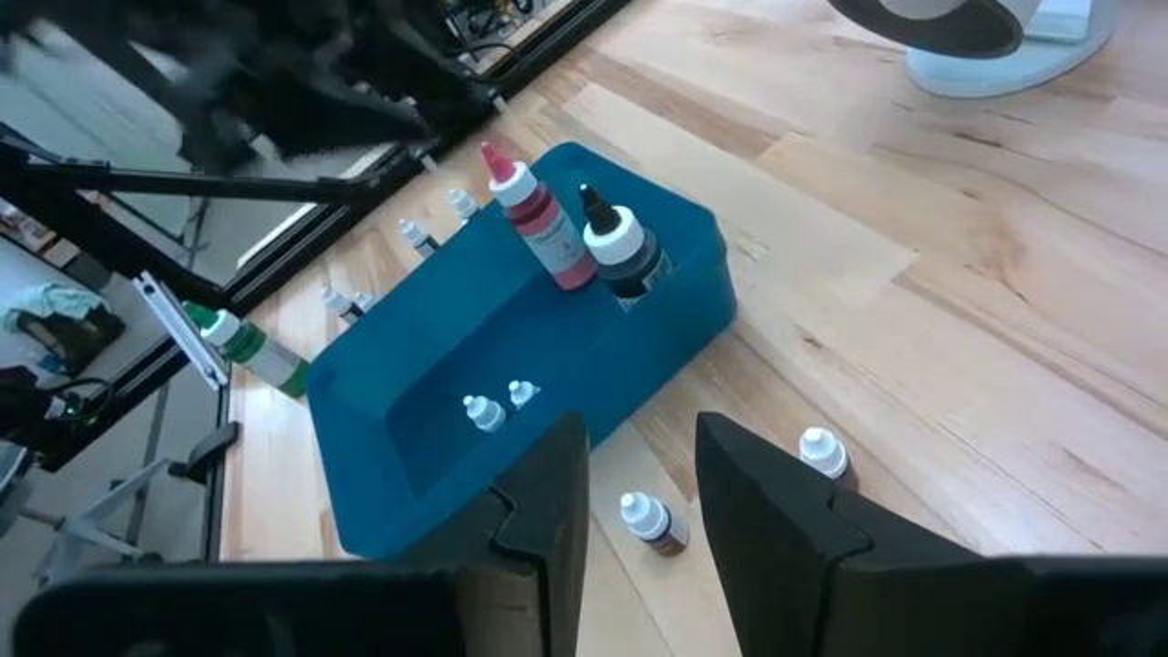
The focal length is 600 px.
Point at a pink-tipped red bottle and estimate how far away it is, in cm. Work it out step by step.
Location: (541, 221)
Edge pixels: (484, 145), (587, 282)
Apparent size = sqrt((587 - 484)**2 + (282 - 145)**2) = 171 px
Actual size ~ 11.6 cm
Depth = focal length * actual size / apparent size = 600 * 11.6 / 171 = 40.7 cm
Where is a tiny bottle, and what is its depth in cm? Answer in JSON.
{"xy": [659, 528], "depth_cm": 26.2}
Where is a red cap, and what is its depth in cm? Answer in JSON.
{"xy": [500, 165], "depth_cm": 36.9}
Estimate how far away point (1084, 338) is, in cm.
24.9
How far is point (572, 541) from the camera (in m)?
0.08
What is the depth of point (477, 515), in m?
0.07
